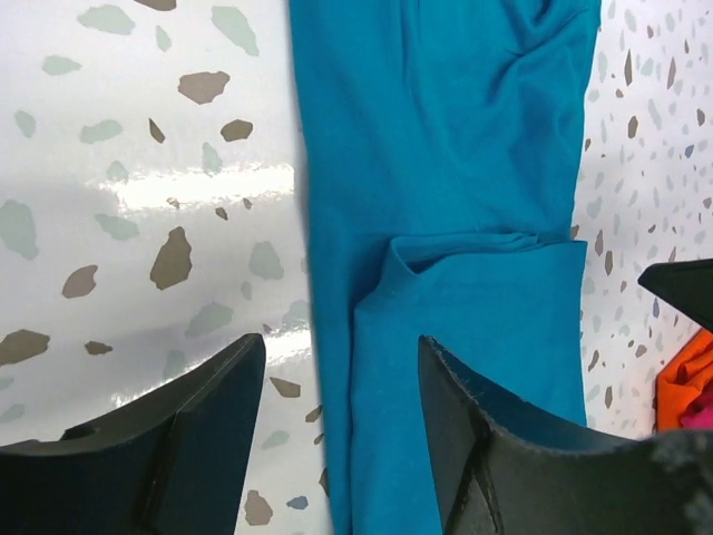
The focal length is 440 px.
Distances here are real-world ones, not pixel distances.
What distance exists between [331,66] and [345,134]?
0.101ft

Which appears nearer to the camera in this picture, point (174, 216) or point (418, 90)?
point (174, 216)

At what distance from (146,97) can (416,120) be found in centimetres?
12.7

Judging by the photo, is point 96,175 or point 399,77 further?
point 399,77

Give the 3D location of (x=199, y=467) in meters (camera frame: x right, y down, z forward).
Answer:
(-0.033, 0.040, 0.087)

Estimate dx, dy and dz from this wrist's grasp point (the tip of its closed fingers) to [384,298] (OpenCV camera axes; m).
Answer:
(0.019, -0.011, 0.065)

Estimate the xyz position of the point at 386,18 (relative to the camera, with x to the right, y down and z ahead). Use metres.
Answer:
(0.011, -0.124, 0.211)

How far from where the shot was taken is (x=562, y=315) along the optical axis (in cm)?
29.5

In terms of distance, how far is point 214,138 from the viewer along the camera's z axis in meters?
0.176

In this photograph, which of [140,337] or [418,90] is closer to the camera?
[140,337]

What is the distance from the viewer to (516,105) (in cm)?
26.6

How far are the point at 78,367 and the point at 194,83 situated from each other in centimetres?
11.7

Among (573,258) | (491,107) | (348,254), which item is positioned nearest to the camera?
(348,254)

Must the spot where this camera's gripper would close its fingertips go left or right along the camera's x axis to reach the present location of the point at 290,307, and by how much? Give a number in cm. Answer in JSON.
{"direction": "left", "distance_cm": 2.6}

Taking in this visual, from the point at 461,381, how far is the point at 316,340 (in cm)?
12.1

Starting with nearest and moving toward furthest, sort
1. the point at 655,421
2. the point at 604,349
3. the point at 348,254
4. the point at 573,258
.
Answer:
the point at 348,254
the point at 573,258
the point at 604,349
the point at 655,421

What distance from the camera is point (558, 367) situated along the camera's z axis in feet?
0.983

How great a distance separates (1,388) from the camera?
147 mm

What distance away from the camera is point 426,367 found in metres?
0.128

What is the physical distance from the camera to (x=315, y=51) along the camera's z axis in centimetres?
19.3

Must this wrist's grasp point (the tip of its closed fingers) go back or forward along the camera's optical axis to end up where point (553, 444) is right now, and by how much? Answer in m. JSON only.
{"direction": "back", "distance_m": 0.086}

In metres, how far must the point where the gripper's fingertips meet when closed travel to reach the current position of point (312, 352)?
0.067

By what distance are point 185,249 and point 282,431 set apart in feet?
0.318

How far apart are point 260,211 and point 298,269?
0.105 ft

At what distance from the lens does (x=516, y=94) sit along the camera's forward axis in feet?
0.870

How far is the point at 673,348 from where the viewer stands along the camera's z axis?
0.437 metres

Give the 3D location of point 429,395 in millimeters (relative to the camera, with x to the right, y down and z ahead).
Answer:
(18, 35, 121)
